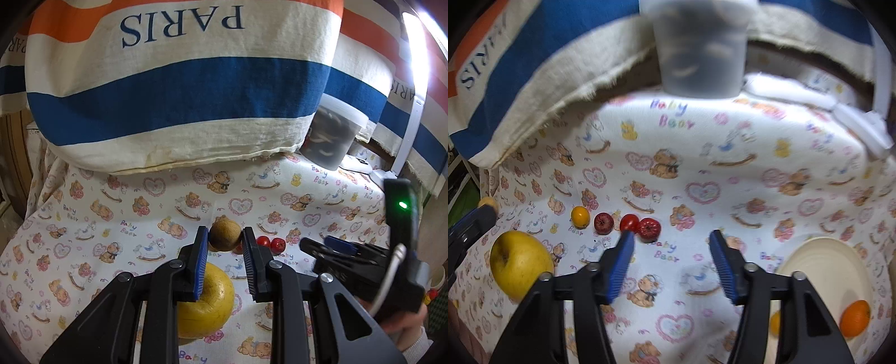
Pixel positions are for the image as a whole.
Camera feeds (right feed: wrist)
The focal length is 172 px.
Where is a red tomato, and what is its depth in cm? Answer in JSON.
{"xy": [629, 223], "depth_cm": 19.7}
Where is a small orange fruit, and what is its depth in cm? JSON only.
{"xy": [580, 216], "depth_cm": 20.2}
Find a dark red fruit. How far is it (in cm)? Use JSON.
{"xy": [603, 223], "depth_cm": 19.8}
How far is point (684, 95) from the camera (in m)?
0.130
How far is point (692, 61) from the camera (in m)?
0.106
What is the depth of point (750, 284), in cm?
6.5
